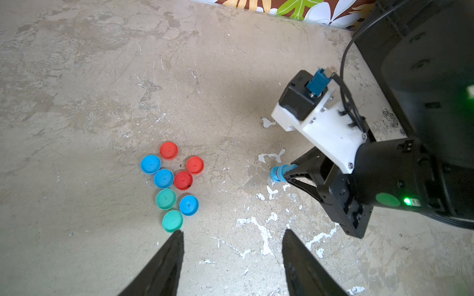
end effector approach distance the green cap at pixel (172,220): 9.3 centimetres.
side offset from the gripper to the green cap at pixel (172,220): 8.3 centimetres left.
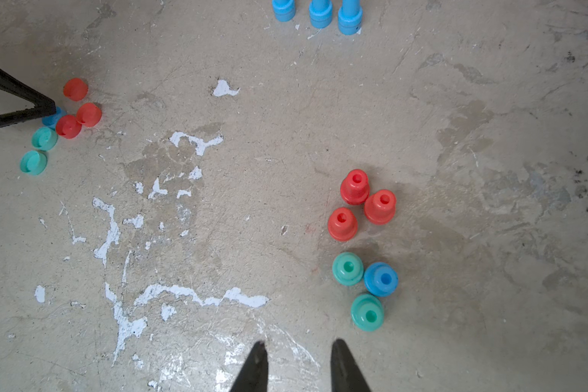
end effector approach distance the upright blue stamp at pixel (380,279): 8.6 centimetres.
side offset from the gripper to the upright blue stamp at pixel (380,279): 6.0 centimetres right.
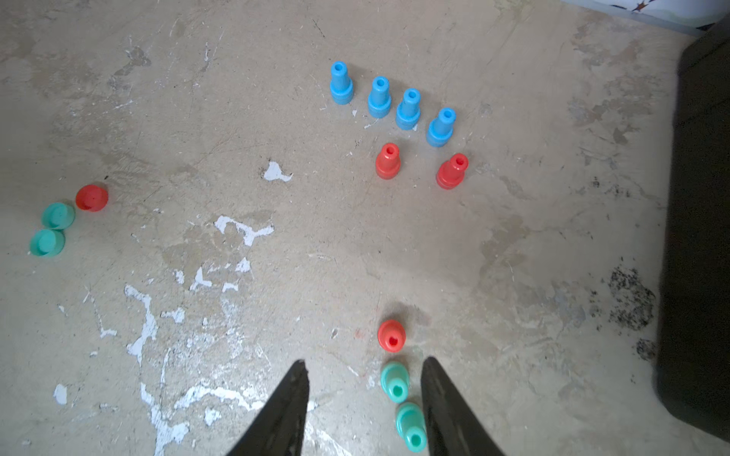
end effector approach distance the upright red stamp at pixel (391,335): 9.2 centimetres.
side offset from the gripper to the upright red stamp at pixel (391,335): 2.2 centimetres right.
